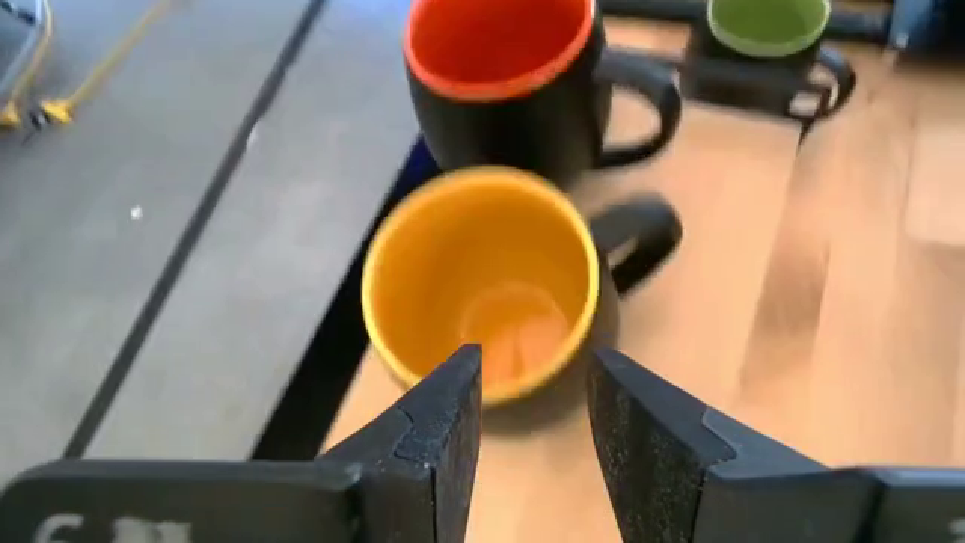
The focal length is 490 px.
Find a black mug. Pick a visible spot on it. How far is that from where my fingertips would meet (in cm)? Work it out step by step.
Where the fingertips would meet: pixel (532, 361), depth ≈ 11.0 cm
Black mug: pixel (756, 35), depth ≈ 37.4 cm
Forward = object depth - fingertip depth = 37.4 - 11.0 = 26.4 cm
Right of the fingertips ≈ 19.9 cm
Down from the fingertips ≈ -20.6 cm
Straight-line distance = √(forward² + right² + down²) = √(26.4² + 19.9² + (-20.6)²) = 39.0 cm
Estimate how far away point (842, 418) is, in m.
0.357
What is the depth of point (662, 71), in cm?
21.9
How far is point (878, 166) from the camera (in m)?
0.415
